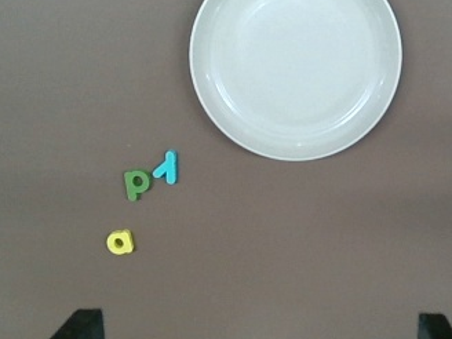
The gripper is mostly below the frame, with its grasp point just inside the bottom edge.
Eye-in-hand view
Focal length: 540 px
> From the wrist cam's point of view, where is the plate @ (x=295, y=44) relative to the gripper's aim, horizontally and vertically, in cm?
right by 0.9 centimeters, up by 10.1 centimeters
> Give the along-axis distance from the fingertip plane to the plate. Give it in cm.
approximately 36.6 centimeters
